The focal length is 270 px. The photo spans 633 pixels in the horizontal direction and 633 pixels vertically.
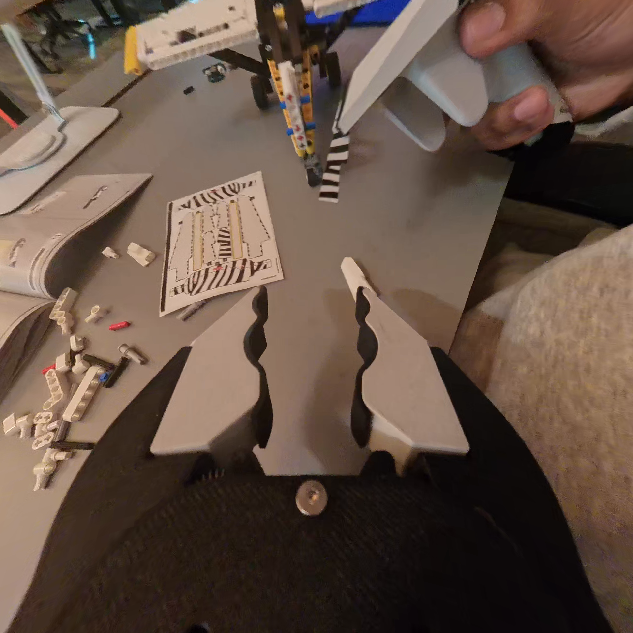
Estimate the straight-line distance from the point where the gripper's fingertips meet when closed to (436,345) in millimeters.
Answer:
81

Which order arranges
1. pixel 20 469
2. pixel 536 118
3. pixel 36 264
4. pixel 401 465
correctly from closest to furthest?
pixel 401 465, pixel 536 118, pixel 20 469, pixel 36 264

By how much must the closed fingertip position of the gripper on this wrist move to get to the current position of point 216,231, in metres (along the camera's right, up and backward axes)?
(-0.092, 0.064, -0.092)

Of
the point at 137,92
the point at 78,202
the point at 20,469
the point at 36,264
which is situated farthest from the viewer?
the point at 137,92

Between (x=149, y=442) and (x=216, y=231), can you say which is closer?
(x=149, y=442)

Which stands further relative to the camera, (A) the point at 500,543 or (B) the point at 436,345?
(B) the point at 436,345

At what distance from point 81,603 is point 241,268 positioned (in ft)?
0.655

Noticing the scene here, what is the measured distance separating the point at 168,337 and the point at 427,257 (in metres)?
0.204

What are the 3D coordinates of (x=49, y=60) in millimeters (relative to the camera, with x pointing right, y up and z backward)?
(-3112, 2992, -3100)

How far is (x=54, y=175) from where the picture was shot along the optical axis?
0.357 m

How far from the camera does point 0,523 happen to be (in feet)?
0.545

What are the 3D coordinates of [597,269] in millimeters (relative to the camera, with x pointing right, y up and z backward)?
(143, 24, -135)

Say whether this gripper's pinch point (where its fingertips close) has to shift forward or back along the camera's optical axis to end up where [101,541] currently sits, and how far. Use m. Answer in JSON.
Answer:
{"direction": "back", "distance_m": 0.105}

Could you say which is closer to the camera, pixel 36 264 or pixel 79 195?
pixel 36 264

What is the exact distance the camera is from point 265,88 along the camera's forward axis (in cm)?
31.0

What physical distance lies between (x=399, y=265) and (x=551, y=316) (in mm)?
91

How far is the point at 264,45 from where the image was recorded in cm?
22.8

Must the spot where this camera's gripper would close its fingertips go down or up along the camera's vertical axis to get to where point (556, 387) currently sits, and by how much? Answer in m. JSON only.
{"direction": "down", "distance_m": 0.046}

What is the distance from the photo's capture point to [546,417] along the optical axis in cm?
11.5

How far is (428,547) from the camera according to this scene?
0.144 feet

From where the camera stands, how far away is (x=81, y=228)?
0.248m

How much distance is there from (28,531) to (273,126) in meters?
0.400

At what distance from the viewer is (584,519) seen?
0.302 ft

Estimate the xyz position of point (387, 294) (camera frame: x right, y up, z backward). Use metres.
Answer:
(0.050, 0.015, -0.186)

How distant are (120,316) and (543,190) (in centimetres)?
40.6

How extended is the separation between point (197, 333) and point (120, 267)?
12.3 cm

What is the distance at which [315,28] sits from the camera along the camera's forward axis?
0.778ft
